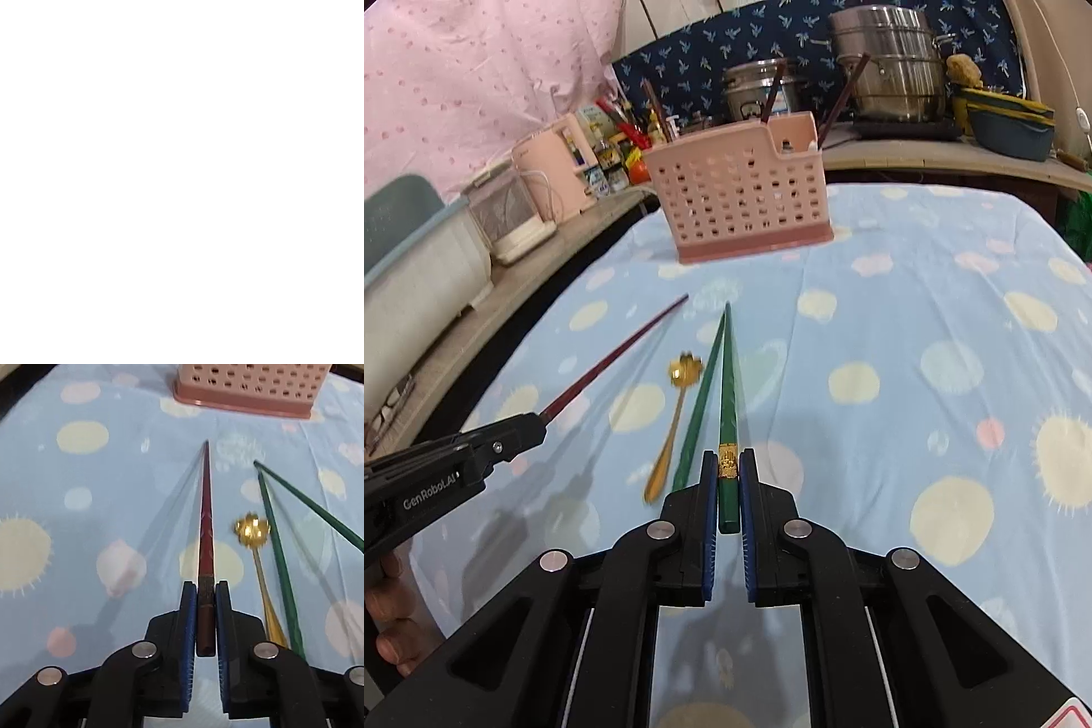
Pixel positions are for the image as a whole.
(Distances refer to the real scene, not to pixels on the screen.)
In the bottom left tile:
The straight-line distance between the spot at (44, 401) and the spot at (98, 521) is 0.191 metres.
Along the camera's viewing axis, the spot at (185, 384) is 0.319 metres out.
Relative to the camera, the spot at (185, 408) sits at a depth of 0.323 metres.
The estimated depth of the spot at (98, 521) from the camera is 0.230 metres.
